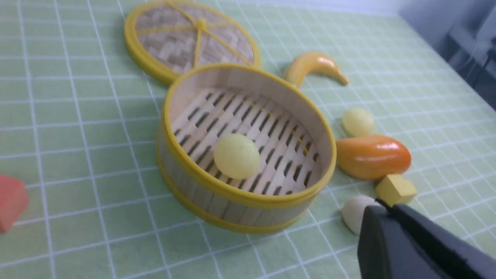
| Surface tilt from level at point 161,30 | 12° |
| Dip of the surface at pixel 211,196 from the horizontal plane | 87° |
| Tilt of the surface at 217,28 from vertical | 78° |
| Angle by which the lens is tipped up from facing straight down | 47° |
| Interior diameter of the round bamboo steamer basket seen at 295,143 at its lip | 8.5in |
